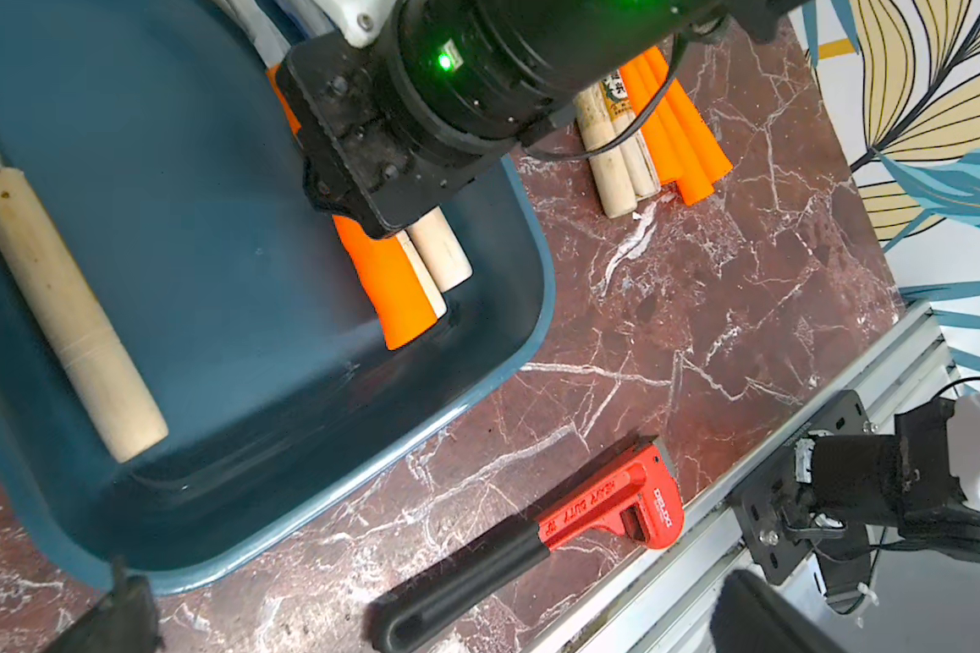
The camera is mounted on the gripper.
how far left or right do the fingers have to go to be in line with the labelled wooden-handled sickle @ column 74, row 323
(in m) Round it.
left 0.15 m
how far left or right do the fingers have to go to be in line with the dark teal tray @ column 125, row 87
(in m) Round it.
left 0.16 m
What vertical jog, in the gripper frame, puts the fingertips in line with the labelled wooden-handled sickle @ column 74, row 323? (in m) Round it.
down 0.04 m
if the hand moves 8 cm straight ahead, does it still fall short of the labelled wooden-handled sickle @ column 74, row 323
yes
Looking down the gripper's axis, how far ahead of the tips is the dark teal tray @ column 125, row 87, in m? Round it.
0.23 m
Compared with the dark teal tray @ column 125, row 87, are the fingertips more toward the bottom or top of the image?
bottom
